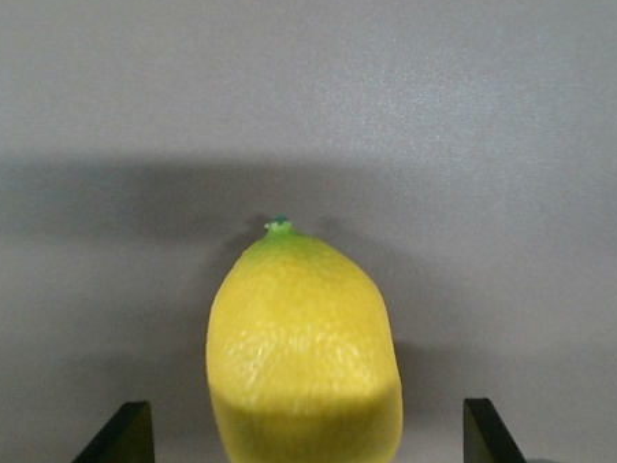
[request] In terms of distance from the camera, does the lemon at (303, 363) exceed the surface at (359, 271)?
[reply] no
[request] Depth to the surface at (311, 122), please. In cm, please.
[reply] around 19.2 centimetres
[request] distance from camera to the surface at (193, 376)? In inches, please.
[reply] around 8.2 inches
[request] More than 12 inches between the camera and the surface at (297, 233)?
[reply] no
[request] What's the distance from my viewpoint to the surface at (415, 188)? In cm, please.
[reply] around 19.4 centimetres
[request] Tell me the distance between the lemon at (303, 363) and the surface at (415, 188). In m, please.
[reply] around 0.080 metres
